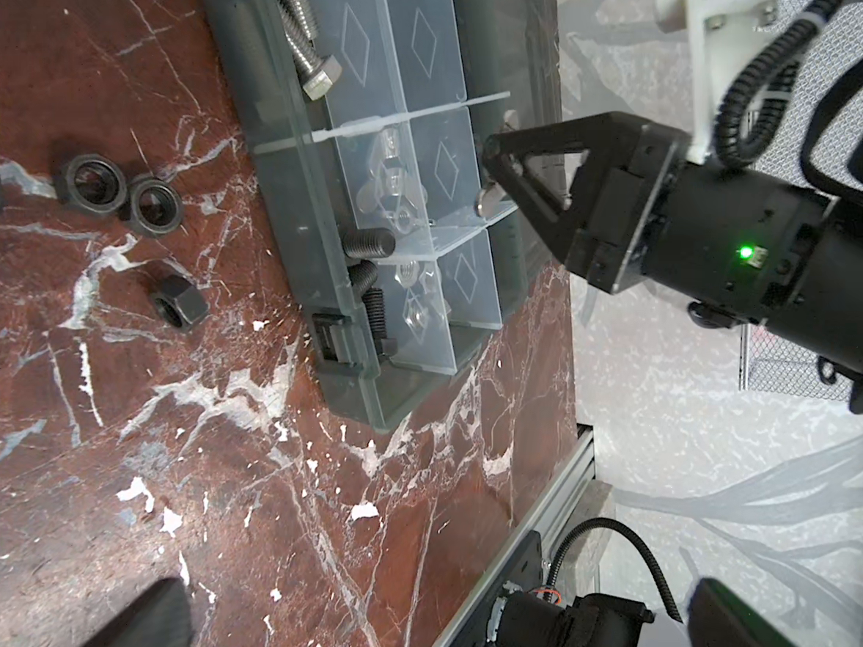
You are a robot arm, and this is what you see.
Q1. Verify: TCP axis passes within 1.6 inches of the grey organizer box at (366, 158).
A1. no

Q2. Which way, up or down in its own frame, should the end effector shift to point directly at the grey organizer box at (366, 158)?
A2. up

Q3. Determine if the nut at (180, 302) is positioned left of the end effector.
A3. yes

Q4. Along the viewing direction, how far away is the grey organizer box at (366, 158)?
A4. 11.1 inches

